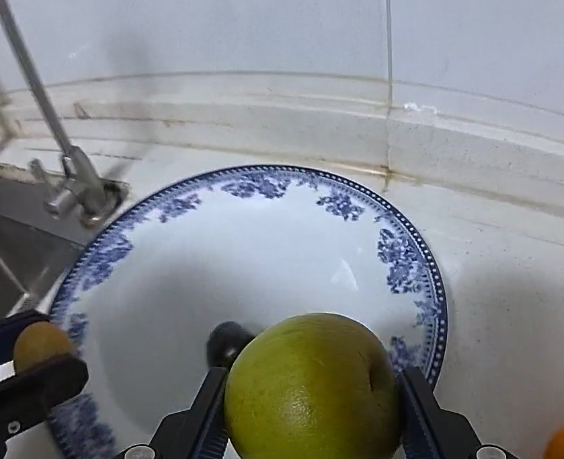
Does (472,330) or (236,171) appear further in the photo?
(236,171)

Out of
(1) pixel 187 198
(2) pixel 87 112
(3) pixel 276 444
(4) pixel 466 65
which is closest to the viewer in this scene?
(3) pixel 276 444

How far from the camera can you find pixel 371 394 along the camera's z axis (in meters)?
0.092

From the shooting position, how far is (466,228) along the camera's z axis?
0.228 meters

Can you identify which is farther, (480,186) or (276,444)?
(480,186)

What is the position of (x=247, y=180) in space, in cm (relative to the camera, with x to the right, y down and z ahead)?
(-2.3, -3.3, 27.2)

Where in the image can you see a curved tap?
(26, 72)

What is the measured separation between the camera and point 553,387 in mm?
150

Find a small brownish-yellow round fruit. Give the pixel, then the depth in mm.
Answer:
(39, 344), 139 mm

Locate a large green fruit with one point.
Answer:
[313, 405]

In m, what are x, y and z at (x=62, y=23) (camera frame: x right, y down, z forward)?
(-0.211, -0.198, 0.319)

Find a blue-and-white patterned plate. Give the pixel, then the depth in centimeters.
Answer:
(409, 267), 20.0 centimeters

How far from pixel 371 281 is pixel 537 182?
0.416ft

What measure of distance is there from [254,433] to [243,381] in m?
0.013

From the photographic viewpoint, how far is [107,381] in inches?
7.42

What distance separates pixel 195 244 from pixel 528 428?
0.673ft

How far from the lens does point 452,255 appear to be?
216 mm

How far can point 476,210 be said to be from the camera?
237mm

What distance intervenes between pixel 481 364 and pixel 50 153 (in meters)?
0.447

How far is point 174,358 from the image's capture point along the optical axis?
194mm

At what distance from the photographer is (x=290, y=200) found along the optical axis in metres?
0.255
